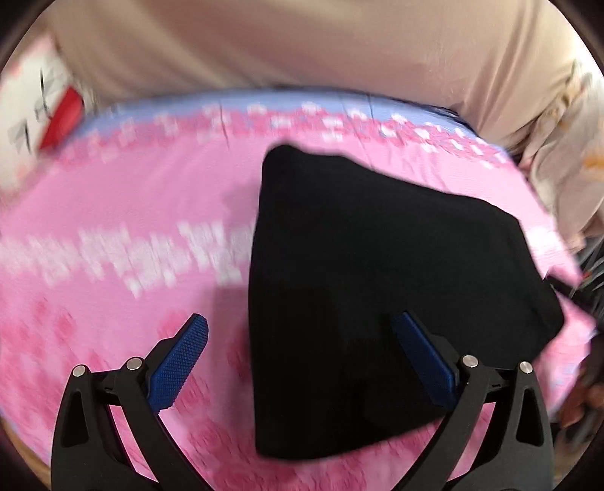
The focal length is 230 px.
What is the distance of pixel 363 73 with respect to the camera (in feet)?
1.179

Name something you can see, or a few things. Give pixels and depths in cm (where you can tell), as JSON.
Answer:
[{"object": "pink patterned cloth", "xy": [132, 212], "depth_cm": 21.2}, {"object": "beige shirt", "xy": [302, 42]}, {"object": "black pants", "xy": [378, 272], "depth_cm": 13.8}]

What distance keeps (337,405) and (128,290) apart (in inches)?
7.40

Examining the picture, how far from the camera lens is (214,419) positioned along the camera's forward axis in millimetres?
116

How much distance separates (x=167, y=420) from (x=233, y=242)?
6.37 inches

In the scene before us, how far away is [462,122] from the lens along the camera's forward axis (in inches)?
19.04

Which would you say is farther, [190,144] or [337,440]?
[190,144]

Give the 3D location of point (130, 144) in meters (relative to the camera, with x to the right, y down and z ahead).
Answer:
(-0.300, -0.179, 0.299)

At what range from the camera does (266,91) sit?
0.431 metres

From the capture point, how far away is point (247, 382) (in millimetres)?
137

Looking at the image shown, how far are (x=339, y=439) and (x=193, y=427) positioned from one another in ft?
0.320

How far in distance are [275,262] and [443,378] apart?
4.63 inches

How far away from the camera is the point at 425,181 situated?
11.63 inches

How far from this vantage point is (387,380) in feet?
0.344

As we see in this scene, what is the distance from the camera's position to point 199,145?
0.293 metres

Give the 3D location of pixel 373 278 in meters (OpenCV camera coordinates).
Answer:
(0.045, 0.020, 0.136)

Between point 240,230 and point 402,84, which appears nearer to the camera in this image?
point 240,230

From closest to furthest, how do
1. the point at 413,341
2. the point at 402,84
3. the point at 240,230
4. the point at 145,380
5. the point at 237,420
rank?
the point at 145,380 < the point at 413,341 < the point at 237,420 < the point at 240,230 < the point at 402,84
